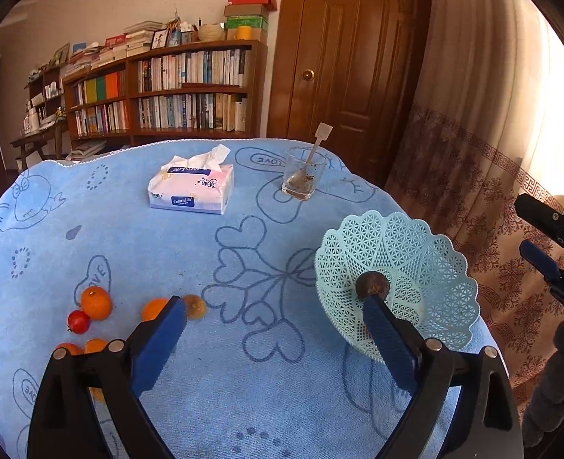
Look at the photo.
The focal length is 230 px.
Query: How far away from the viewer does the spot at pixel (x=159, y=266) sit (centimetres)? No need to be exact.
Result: Roughly 25 cm from the viewpoint.
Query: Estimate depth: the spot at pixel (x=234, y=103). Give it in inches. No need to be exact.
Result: 42 in or so.
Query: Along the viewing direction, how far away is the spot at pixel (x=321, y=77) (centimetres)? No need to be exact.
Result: It's roughly 109 cm from the lens.
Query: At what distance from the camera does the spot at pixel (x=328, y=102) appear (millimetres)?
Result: 1177 mm, roughly.
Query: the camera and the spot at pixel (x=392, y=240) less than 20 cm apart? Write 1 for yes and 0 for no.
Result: 0
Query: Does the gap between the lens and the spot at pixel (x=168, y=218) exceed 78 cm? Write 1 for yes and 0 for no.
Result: 0
